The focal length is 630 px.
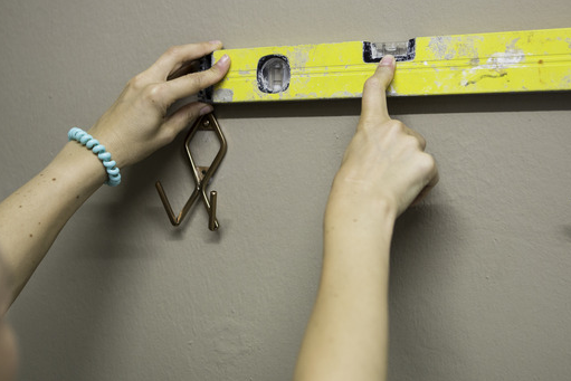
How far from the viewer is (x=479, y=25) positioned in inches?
32.7

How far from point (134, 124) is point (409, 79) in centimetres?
38

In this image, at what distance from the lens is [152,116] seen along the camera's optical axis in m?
0.87

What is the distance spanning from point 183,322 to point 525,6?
2.11ft

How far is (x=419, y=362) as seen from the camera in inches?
33.2

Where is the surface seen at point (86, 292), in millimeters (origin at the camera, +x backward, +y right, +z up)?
(-995, -319, -163)

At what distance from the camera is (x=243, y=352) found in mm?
916

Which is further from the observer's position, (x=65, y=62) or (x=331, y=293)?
(x=65, y=62)

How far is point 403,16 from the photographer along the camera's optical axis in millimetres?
862

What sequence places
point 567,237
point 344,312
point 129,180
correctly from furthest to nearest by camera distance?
point 129,180
point 567,237
point 344,312

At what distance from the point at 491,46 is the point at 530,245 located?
0.26m

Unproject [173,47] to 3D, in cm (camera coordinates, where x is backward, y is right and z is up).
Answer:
(-92, -16, 21)

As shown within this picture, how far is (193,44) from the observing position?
92cm

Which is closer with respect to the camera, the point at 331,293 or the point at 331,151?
the point at 331,293

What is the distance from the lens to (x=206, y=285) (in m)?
0.94

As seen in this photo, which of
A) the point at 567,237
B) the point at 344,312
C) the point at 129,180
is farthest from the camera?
the point at 129,180

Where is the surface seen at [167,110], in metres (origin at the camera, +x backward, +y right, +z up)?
(-0.91, -0.17, 0.12)

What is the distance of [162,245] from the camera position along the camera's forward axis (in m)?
0.97

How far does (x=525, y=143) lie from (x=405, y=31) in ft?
0.71

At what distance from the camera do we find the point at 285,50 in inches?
34.8

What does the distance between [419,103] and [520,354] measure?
0.35 metres

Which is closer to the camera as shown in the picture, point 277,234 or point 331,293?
point 331,293

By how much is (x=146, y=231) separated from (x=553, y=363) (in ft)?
1.98
